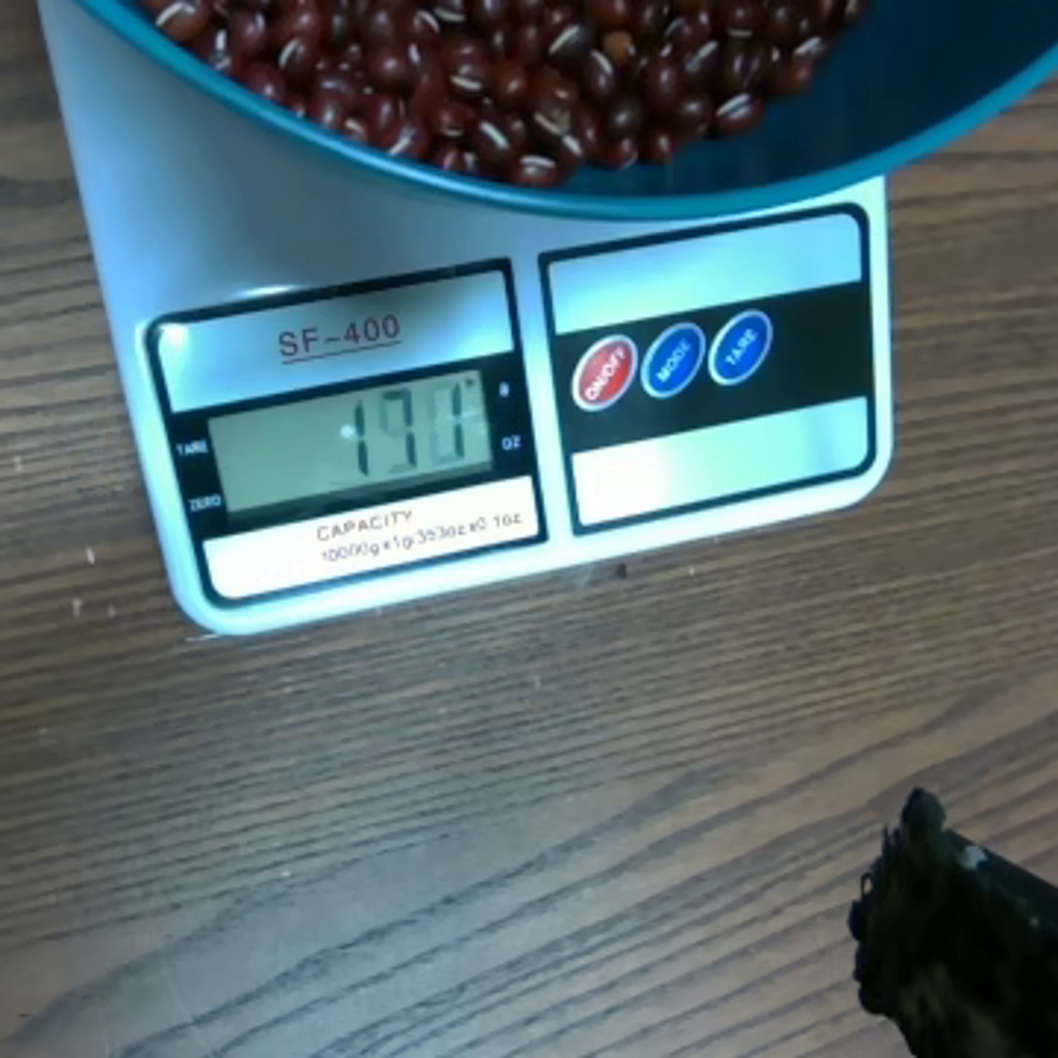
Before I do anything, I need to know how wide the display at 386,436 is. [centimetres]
1.9 cm
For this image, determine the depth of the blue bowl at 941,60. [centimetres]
11.9 cm
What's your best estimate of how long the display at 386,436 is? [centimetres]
5.2 cm
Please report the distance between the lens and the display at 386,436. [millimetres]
184 mm
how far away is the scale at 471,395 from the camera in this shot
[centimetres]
18.5 cm
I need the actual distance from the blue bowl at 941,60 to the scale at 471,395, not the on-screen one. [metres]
0.093 m
